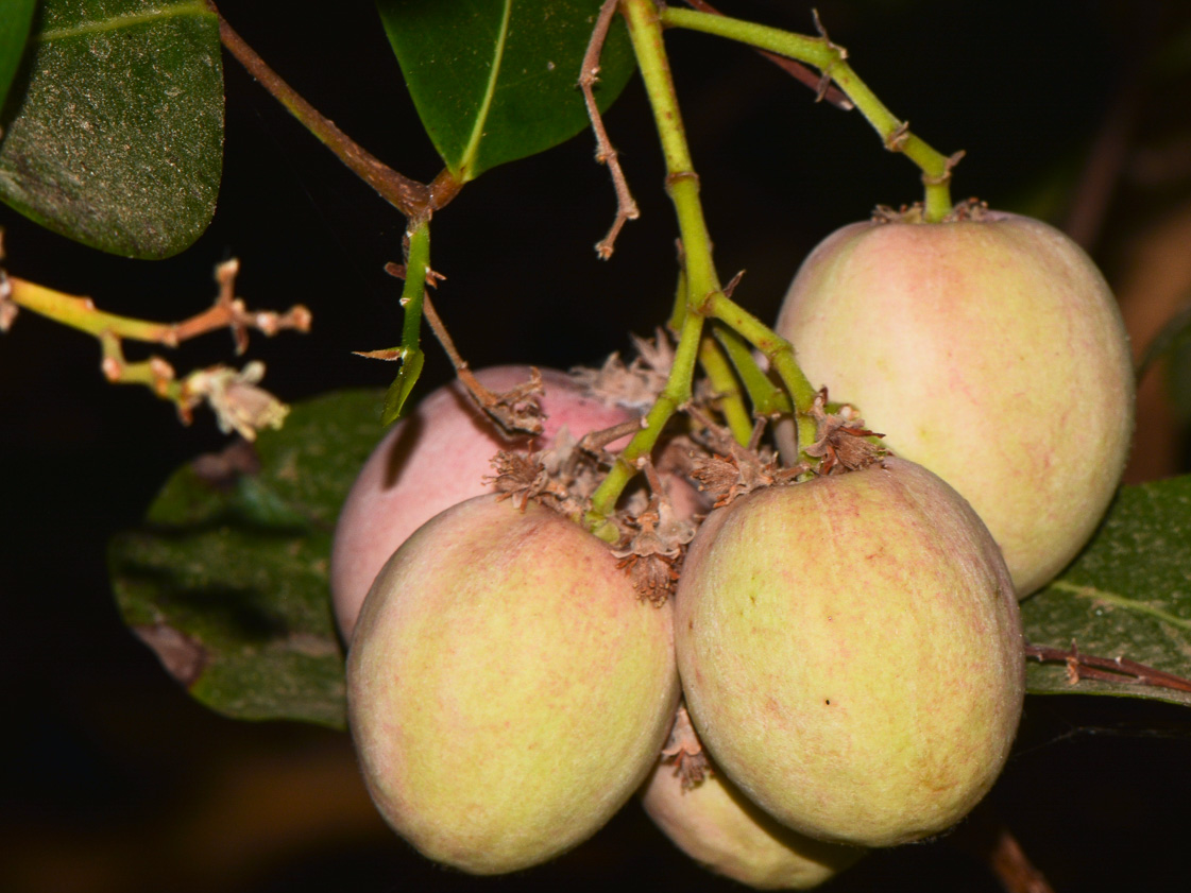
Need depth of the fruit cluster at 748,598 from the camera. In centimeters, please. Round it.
I'd estimate 15cm.

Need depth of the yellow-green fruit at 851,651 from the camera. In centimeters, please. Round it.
I'd estimate 14cm.

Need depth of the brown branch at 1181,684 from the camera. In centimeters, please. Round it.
I'd estimate 16cm.

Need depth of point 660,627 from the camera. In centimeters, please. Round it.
I'd estimate 15cm.

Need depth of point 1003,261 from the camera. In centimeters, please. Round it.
I'd estimate 16cm.

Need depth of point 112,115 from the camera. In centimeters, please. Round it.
I'd estimate 16cm.

